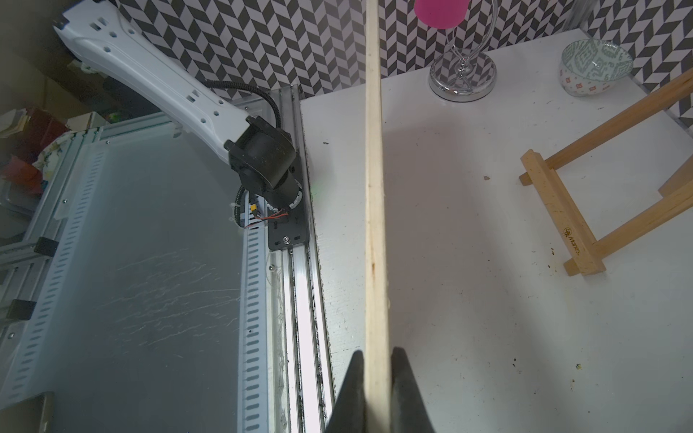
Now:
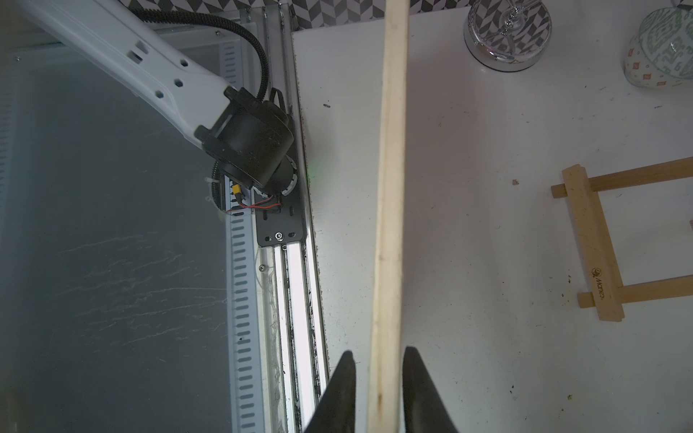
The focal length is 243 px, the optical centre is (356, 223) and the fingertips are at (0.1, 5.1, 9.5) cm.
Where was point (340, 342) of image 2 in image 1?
[340, 328]
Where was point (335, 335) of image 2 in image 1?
[335, 322]
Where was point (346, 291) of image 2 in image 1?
[345, 282]
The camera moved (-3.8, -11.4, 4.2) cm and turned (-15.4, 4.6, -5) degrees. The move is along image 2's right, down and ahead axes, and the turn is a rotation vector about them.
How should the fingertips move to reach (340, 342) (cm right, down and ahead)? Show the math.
In image 1: (340, 328)
Lens distortion: small
Without the rotation = (340, 328) rotated by (15.4, -4.6, 5) degrees = (316, 255)
Parallax in y = 255 - 342 = -87 px
Pixels from centre = 255 - 223 = 32 px
Depth = (focal length * move down - pixels from centre * move ahead) / parallax = (243 * (-11.4) - 32 * 4.2) / (-87) = (-2770.2 - 134.4) / (-87) = -2904.6 / (-87) = 33.4 cm
Right of the camera: about -2.2 cm
Down from the camera: about 15.3 cm
Offset = (right, down, depth) - fingertips = (-2.2, 15.3, 33.4) - (0.1, 5.1, 9.5) = (-2.3, 10.2, 23.9) cm
Between the fingers? no
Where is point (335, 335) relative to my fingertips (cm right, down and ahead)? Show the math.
In image 1: (335, 322)
Lens distortion: small
Without the rotation = (335, 322) rotated by (15.4, -4.6, 5) degrees = (312, 250)
Parallax in y = 250 - 335 = -85 px
Pixels from centre = 250 - 223 = 27 px
Depth = (focal length * move down - pixels from centre * move ahead) / parallax = (243 * (-11.4) - 27 * 4.2) / (-85) = (-2770.2 - 113.4) / (-85) = -2883.6 / (-85) = 33.9 cm
Right of the camera: about -3.1 cm
Down from the camera: about 14.6 cm
Offset = (right, down, depth) - fingertips = (-3.1, 14.6, 33.9) - (0.1, 5.1, 9.5) = (-3.2, 9.5, 24.4) cm
Between the fingers? no
